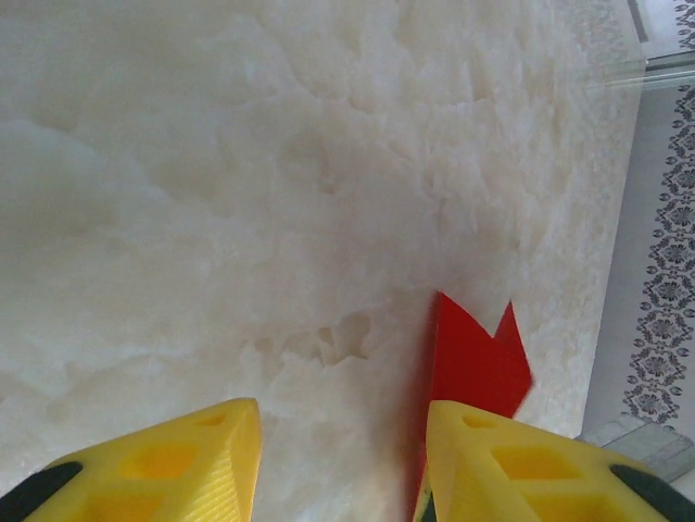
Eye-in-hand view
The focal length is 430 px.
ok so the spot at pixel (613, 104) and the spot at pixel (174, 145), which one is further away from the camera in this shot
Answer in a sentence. The spot at pixel (613, 104) is deeper.
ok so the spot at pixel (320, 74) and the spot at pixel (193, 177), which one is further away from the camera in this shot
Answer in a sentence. The spot at pixel (320, 74) is deeper.
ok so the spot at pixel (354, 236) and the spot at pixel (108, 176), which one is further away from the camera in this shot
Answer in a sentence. The spot at pixel (354, 236) is deeper.
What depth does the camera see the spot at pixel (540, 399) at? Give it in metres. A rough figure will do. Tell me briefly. About 0.48 m.
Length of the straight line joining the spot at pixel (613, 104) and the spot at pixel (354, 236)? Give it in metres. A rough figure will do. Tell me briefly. Roughly 0.51 m.
